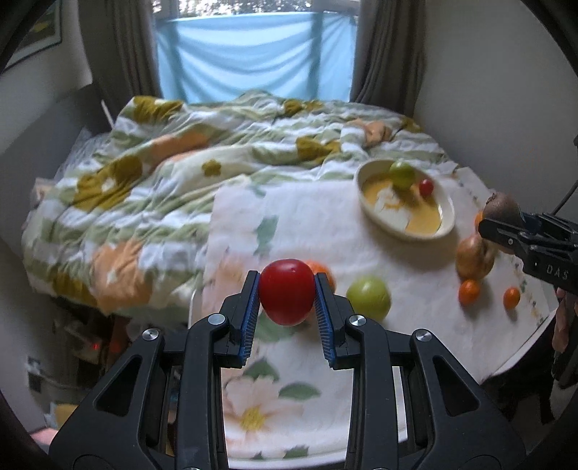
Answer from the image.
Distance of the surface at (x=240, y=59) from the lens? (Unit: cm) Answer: 113.3
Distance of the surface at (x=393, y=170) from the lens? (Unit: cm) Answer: 36.7
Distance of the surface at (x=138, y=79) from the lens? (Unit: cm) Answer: 91.5
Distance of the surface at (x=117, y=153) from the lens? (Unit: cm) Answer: 70.0
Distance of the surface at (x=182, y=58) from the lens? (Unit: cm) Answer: 103.5
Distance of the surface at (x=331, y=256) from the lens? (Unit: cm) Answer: 29.6
